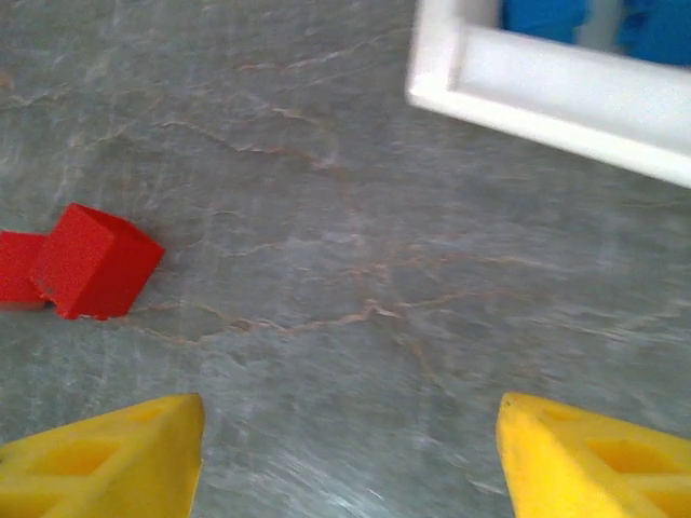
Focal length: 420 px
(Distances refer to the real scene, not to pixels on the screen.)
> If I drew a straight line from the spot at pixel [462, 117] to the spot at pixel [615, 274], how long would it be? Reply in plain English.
Estimated: 7.8 cm.
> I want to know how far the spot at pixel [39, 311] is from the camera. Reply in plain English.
Looks like 21.7 cm.
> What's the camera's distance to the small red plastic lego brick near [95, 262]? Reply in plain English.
It's roughly 17.2 cm from the lens.
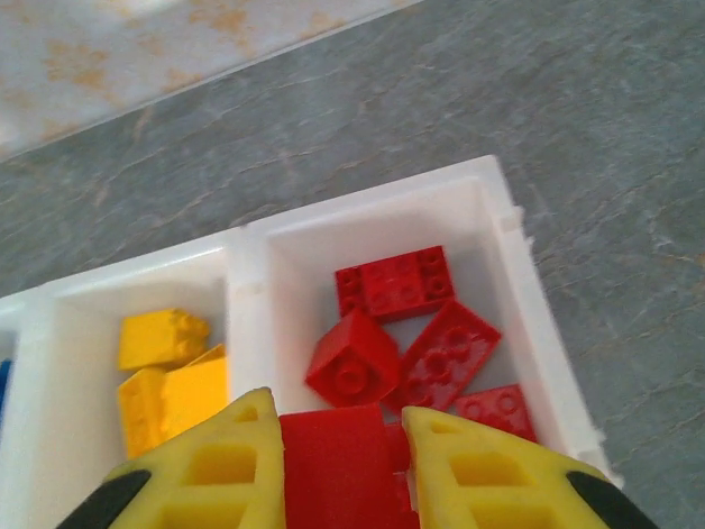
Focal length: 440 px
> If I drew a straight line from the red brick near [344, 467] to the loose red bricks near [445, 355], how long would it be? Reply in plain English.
Estimated: 15.1 cm.
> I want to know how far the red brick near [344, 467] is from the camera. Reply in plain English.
Looks like 7.7 cm.
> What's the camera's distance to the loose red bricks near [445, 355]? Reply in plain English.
It's roughly 22.0 cm from the lens.
